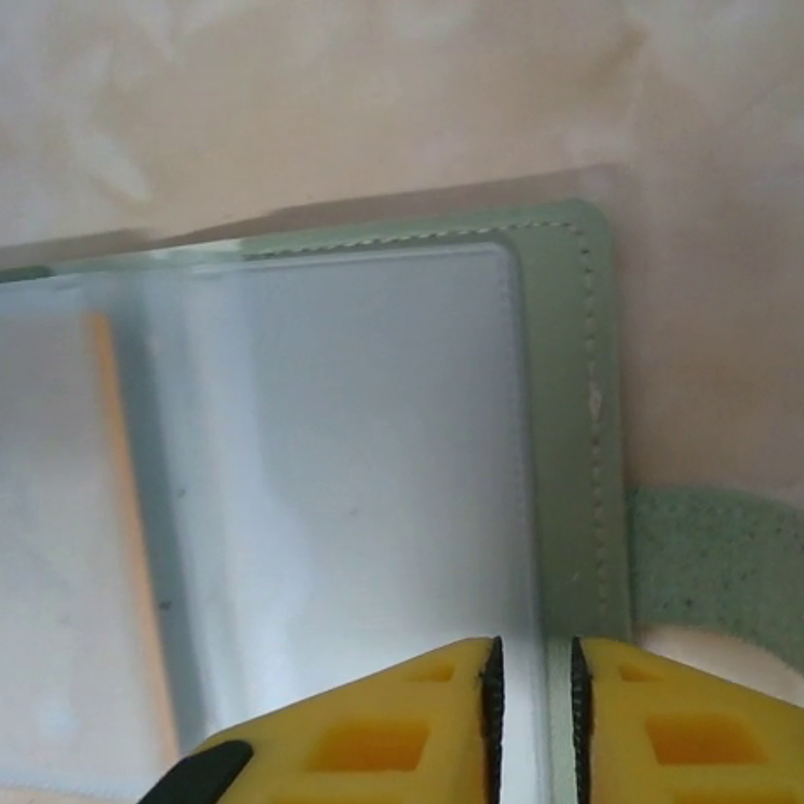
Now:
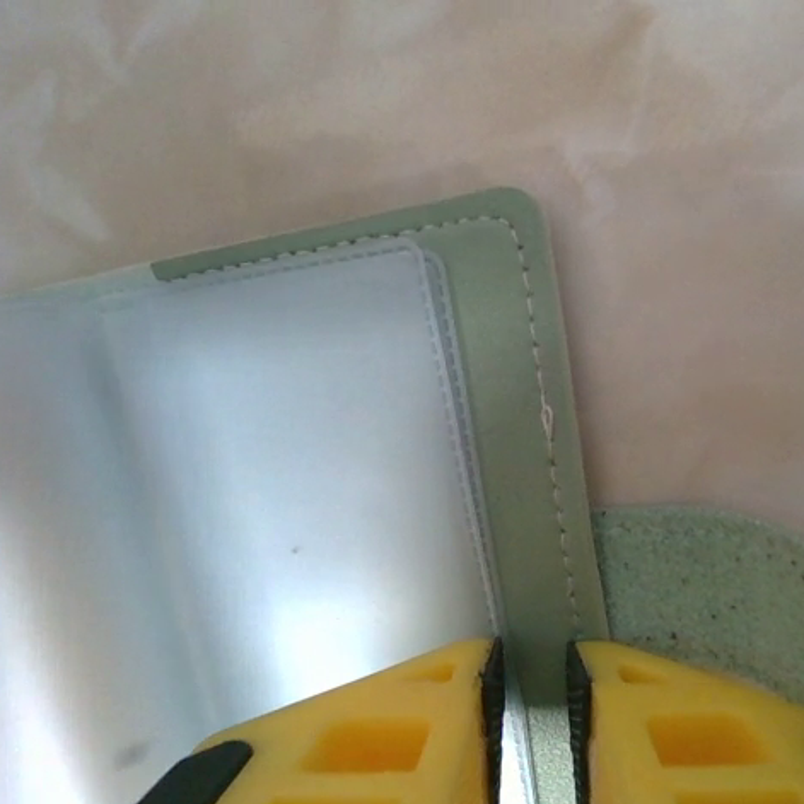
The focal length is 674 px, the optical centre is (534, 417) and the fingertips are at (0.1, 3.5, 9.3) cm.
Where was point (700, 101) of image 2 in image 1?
[684, 111]
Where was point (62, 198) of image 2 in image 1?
[108, 159]
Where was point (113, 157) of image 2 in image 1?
[161, 125]
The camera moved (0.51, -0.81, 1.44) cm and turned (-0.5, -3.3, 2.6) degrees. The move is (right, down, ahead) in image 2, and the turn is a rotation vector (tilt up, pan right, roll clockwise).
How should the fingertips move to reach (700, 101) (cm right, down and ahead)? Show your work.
Match in image 1: (684, 111)
Lens distortion: small
Corrected for the turn = (684, 111) rotated by (0.5, 3.3, -2.6) degrees = (711, 92)
Parallax in x = 711 - 700 = 11 px
Pixels from centre = 711 - 534 = 177 px
Depth = (focal length * move right - pixels from centre * move ahead) / parallax = (674 * 0.51 - 177 * 1.44) / 11 = (343.74 - 254.88) / 11 = 88.86 / 11 = 8.1 cm
Right of the camera = (x - centre x) * depth / focal length = (700 - 534) * 8.1 / 674 = 2.0 cm
Down from the camera = (y - centre y) * depth / focal length = (101 - 417) * 8.1 / 674 = -3.8 cm
Offset = (right, down, depth) - fingertips = (2.0, -3.8, 8.1) - (0.1, 3.5, 9.3) = (1.9, -7.3, -1.2) cm
Would the fingertips close on that exact spot? no
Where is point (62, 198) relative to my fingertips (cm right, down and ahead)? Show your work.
Match in image 1: (108, 159)
Lens distortion: small
Corrected for the turn = (108, 159) rotated by (0.5, 3.3, -2.6) degrees = (148, 179)
Parallax in x = 148 - 62 = 86 px
Pixels from centre = 148 - 534 = -386 px
Depth = (focal length * move right - pixels from centre * move ahead) / parallax = (674 * 0.51 - (-386) * 1.44) / 86 = (343.74 - (-555.84)) / 86 = 899.58 / 86 = 10.5 cm
Right of the camera ≈ -7.5 cm
Down from the camera ≈ -3.5 cm
Offset = (right, down, depth) - fingertips = (-7.5, -3.5, 10.5) - (0.1, 3.5, 9.3) = (-7.6, -7.0, 1.2) cm
Would the fingertips close on that exact spot? no
